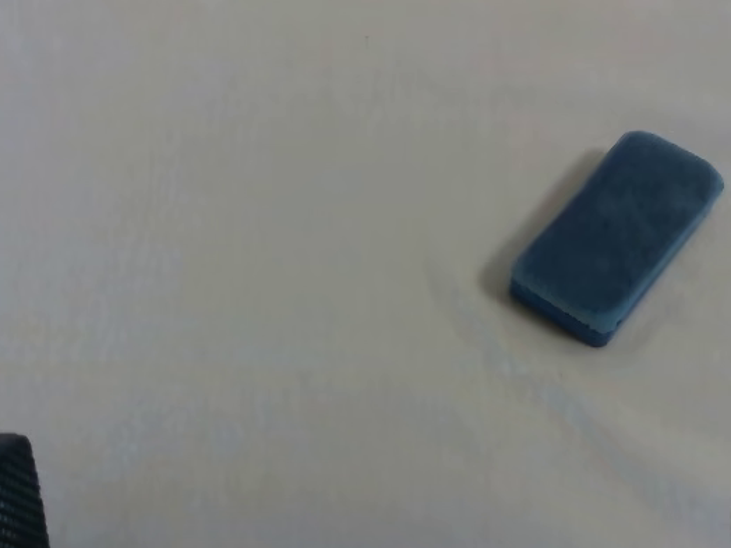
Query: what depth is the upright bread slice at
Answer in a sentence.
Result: I can't spot any upright bread slice.
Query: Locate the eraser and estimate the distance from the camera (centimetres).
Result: (617, 248), 39.1 cm
